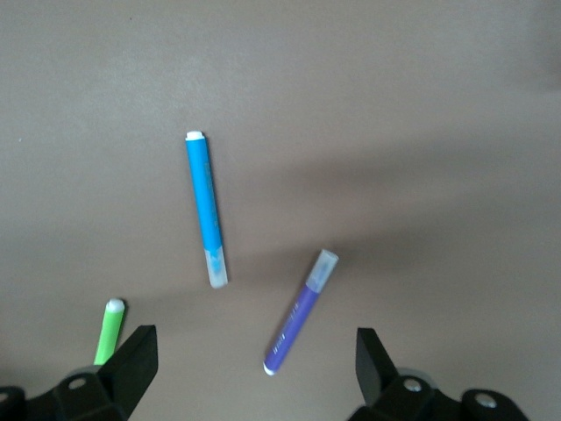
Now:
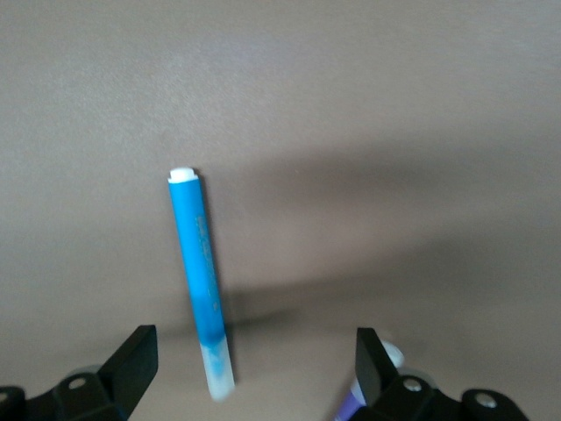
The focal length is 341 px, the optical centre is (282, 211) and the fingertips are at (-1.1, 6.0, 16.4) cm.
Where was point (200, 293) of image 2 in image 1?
[205, 213]
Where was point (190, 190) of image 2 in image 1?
[200, 145]
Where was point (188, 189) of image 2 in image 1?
[198, 144]
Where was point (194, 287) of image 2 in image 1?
[201, 209]
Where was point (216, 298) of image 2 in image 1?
[216, 219]
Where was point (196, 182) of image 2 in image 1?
[204, 141]
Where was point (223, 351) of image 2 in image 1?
[220, 255]
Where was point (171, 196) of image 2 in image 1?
[187, 150]
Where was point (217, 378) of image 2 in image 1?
[216, 274]
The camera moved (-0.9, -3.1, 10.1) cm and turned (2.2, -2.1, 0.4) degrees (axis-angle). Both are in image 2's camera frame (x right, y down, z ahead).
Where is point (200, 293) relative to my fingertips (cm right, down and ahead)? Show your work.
Match in image 1: (205, 213)
Lens distortion: small
Corrected for the turn = (205, 213) rotated by (-2.2, 2.1, -0.4) degrees = (218, 227)
Parallax in y = 227 - 293 = -66 px
Pixels from centre = 227 - 211 = 16 px
Depth = (focal length × move down - pixels from centre × move ahead) / parallax = (341 × (-3.1) - 16 × 10.1) / (-66) = (-1057.1 - 161.6) / (-66) = -1218.7 / (-66) = 18.5 cm
Right of the camera = (x - centre x) × depth / focal length = (200 - 282) × 18.5 / 341 = -4.4 cm
Down from the camera = (y - centre y) × depth / focal length = (293 - 211) × 18.5 / 341 = 4.4 cm
Offset = (right, down, depth) - fingertips = (-4.4, 4.4, 18.5) - (-1.1, 6.0, 16.4) = (-3.3, -1.6, 2.1) cm
Between the fingers? no
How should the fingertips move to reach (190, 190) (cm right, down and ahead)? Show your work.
Match in image 1: (200, 145)
Lens distortion: small
Corrected for the turn = (200, 145) rotated by (-2.2, 2.1, -0.4) degrees = (213, 159)
Parallax in y = 159 - 190 = -31 px
Pixels from centre = 159 - 211 = -52 px
Depth = (focal length × move down - pixels from centre × move ahead) / parallax = (341 × (-3.1) - (-52) × 10.1) / (-31) = (-1057.1 - (-525.2)) / (-31) = -531.9 / (-31) = 17.2 cm
Right of the camera = (x - centre x) × depth / focal length = (190 - 282) × 17.2 / 341 = -4.6 cm
Down from the camera = (y - centre y) × depth / focal length = (190 - 211) × 17.2 / 341 = -1.1 cm
Offset = (right, down, depth) - fingertips = (-4.6, -1.1, 17.2) - (-1.1, 6.0, 16.4) = (-3.5, -7.1, 0.8) cm
Between the fingers? no
